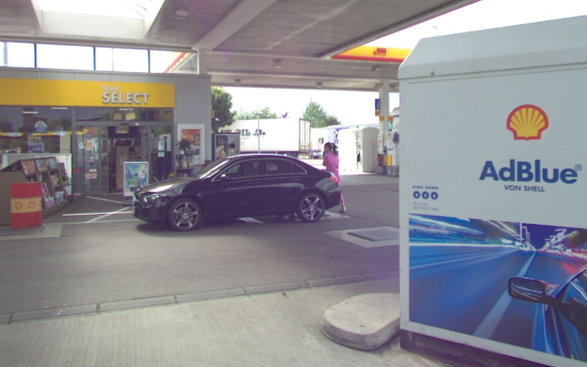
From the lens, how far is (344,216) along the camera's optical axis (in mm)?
11819

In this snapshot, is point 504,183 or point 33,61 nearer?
point 504,183

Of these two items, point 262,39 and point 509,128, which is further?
point 262,39

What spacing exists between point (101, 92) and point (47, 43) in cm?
227

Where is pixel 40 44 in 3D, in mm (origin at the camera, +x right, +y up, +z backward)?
(-8166, 4346, -15202)

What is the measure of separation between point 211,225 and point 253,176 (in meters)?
1.48

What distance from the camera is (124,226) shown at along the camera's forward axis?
10377 mm

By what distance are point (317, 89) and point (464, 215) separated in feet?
64.1

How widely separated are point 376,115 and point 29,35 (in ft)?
56.5

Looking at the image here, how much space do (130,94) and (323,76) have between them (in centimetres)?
1103

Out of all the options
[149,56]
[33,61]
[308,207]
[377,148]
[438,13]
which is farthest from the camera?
[377,148]

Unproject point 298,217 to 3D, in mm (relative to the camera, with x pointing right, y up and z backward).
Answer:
(97, -737, -11240)

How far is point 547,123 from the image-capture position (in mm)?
3135

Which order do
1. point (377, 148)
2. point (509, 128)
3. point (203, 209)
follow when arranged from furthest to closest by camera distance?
point (377, 148) → point (203, 209) → point (509, 128)

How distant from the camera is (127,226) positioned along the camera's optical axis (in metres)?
10.4

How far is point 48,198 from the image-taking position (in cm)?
1171

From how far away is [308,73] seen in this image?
23.2m

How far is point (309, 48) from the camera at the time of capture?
1773 centimetres

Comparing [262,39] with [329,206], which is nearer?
[329,206]

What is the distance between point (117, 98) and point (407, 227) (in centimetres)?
1062

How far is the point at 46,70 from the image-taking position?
15.0m

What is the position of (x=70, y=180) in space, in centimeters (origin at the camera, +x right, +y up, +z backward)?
(-675, 8, -1464)

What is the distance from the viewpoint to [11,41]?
1488cm
